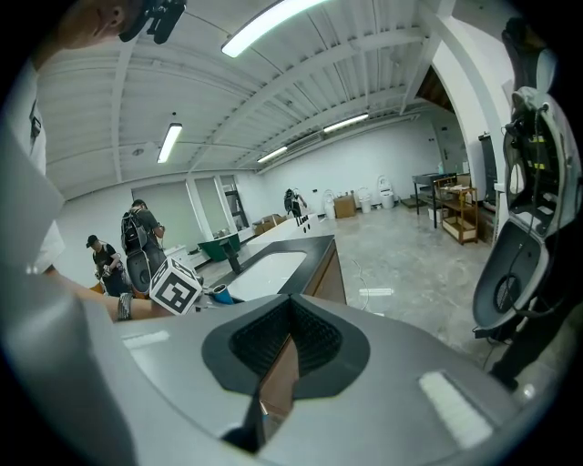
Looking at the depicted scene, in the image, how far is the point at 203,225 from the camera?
3.765 metres

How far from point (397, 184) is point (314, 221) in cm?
335.6

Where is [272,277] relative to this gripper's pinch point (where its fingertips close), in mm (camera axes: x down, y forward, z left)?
(168, 492, 77)

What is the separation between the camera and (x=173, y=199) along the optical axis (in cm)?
319.9

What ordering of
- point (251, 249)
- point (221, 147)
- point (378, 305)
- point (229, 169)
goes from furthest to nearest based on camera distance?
point (229, 169), point (221, 147), point (251, 249), point (378, 305)

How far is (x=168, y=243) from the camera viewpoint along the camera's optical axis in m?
2.988

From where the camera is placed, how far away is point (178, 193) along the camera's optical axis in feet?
10.858

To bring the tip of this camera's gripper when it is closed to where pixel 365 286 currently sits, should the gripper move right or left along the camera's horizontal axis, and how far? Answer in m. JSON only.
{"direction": "right", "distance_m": 0.793}

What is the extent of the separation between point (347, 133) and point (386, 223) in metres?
3.084

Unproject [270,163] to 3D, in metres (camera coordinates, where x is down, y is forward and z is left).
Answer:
(-2.675, 5.326, 0.878)

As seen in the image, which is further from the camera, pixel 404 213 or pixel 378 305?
pixel 404 213

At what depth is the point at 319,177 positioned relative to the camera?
4852 millimetres

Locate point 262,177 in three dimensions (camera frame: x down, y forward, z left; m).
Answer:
(-2.261, 5.789, 1.260)

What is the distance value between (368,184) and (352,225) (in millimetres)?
1918

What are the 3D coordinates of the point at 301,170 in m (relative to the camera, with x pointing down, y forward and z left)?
(-2.227, 5.072, -0.406)

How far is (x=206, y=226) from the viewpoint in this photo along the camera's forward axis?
384.0 cm

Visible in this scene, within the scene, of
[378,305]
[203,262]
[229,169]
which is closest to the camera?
[378,305]

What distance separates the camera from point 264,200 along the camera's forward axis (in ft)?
18.977

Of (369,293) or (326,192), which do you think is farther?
(326,192)

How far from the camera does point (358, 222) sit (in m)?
3.371

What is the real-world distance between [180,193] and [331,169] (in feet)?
16.215

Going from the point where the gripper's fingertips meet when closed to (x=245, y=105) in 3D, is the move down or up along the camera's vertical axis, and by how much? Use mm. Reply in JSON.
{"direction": "up", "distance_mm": 2191}

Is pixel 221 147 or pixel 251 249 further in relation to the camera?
pixel 221 147

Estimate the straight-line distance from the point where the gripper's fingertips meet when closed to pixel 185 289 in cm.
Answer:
18.4

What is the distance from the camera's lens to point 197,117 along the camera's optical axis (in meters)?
1.735

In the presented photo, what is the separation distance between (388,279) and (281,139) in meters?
4.088

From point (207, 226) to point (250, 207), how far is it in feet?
6.176
